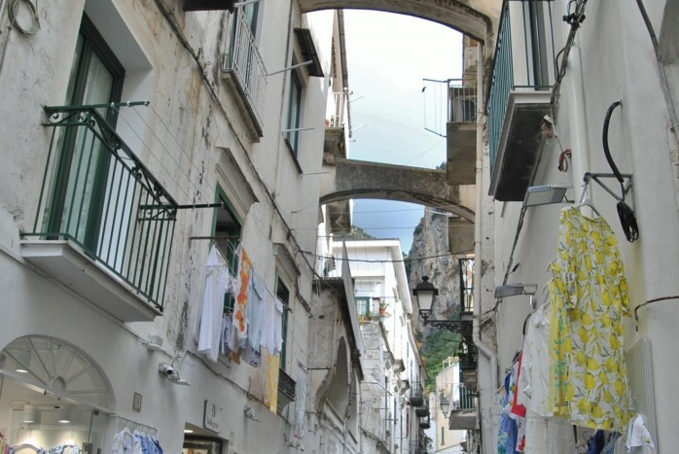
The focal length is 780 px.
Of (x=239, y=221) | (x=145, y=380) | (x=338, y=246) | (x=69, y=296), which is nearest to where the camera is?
(x=69, y=296)

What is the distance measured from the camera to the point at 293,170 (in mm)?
14444

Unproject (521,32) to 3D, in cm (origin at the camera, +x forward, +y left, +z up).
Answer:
(872, -206, 219)

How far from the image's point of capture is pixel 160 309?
277 inches

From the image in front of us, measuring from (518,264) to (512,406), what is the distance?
9.85 ft

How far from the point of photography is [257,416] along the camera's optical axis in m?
11.3

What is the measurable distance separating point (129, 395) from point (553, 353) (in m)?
4.25

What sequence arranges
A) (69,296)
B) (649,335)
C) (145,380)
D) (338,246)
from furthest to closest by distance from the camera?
(338,246), (145,380), (69,296), (649,335)

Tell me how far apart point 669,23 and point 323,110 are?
1272 centimetres

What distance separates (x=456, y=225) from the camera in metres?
21.9

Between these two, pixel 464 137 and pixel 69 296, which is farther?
pixel 464 137

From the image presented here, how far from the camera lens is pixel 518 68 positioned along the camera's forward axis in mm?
8675

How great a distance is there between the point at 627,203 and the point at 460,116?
1152cm

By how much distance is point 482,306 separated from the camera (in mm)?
15109

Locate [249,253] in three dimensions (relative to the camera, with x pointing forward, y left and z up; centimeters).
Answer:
(1118, 128, -38)

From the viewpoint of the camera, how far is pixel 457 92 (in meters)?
16.1

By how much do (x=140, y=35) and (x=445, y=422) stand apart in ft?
197

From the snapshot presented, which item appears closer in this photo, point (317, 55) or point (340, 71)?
point (317, 55)

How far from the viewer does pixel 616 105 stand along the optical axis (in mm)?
4696

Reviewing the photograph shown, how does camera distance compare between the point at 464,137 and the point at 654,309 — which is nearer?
the point at 654,309

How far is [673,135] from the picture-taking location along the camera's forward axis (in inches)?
173

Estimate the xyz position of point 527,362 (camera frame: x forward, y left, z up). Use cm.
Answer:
(539, -133, -96)

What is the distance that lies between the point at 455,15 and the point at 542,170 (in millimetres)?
7062
